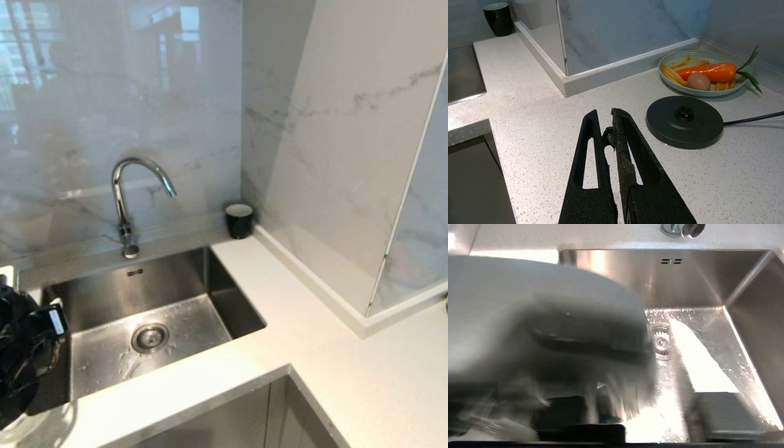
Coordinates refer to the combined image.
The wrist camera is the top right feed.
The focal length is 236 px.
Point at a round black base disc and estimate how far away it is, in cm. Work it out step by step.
Location: (684, 122)
Edges: (645, 118), (723, 127)
Apparent span = √((723 − 645)² + (127 − 118)²) = 79 px
Physical span ≈ 13.4 cm
Distance = focal length × physical span / apparent span = 236 × 13.4 / 79 = 40.0 cm
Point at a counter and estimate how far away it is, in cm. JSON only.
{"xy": [539, 100], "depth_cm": 53.7}
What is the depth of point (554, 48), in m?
0.53
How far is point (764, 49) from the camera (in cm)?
51.6
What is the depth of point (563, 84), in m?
0.52
